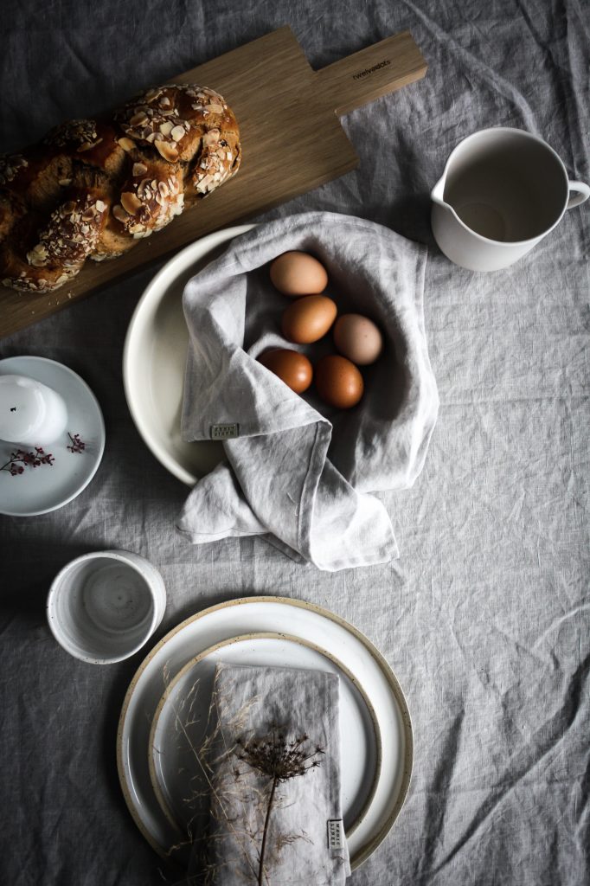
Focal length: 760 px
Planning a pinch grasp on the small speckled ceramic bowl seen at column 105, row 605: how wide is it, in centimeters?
Approximately 10.0 centimeters
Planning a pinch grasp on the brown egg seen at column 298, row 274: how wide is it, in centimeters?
Approximately 3.9 centimeters
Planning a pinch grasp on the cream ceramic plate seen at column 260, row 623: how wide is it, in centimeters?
Approximately 25.8 centimeters
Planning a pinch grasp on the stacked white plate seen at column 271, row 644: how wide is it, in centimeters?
Approximately 26.2 centimeters
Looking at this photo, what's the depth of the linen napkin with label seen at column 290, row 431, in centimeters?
Approximately 65.2 centimeters
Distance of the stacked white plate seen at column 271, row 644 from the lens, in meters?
Approximately 0.689 meters
